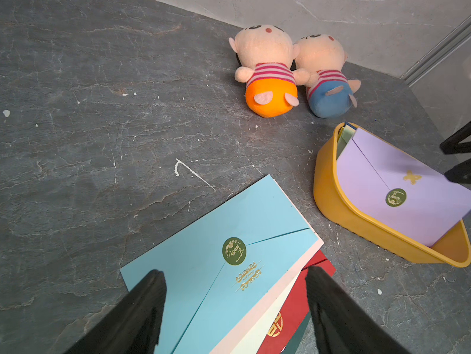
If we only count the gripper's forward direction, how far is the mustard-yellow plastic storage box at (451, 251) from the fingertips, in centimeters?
14.9 cm
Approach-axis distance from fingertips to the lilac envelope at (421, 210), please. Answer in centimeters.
18.8 cm
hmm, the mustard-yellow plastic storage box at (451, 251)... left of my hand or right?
Right
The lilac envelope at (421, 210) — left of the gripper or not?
No
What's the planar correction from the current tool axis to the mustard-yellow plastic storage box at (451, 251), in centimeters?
Right: 32.3 cm; down: 14.8 cm
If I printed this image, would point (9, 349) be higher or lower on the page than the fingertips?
Lower
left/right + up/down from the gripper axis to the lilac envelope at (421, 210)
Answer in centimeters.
Right: 29.4 cm; down: 10.7 cm
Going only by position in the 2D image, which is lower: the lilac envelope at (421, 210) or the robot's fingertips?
The robot's fingertips
